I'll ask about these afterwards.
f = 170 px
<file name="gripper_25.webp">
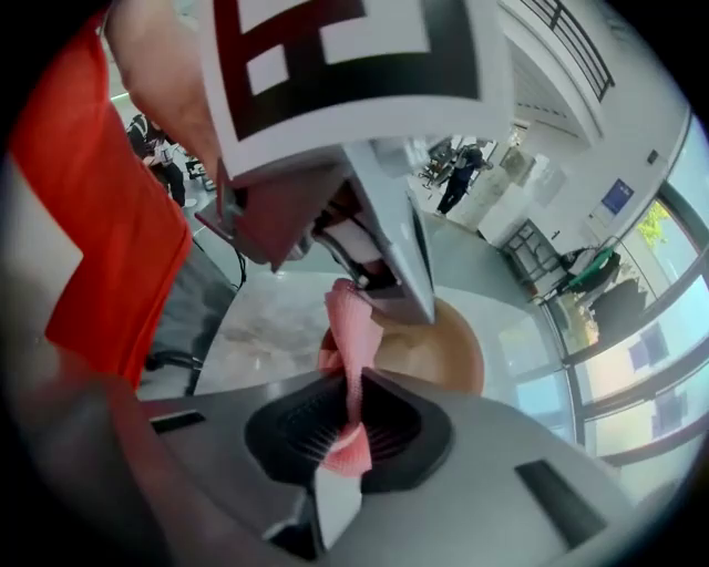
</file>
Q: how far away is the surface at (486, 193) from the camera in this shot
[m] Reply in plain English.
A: That's 2.33m.
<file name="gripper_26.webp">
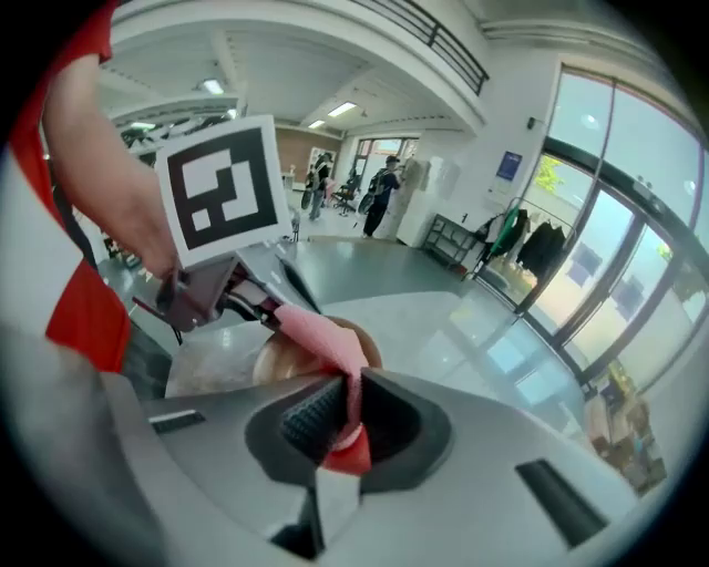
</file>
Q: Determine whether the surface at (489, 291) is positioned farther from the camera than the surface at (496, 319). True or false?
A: True.
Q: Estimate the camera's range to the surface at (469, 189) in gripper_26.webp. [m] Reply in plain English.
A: Depth: 2.23m.
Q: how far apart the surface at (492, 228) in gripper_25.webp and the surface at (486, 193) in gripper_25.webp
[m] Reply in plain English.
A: My estimate is 0.74m.
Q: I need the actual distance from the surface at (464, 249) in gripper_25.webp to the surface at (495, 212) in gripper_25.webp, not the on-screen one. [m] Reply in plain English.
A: 1.09m or so.
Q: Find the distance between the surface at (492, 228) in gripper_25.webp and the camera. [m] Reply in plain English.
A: 2.23m from the camera.
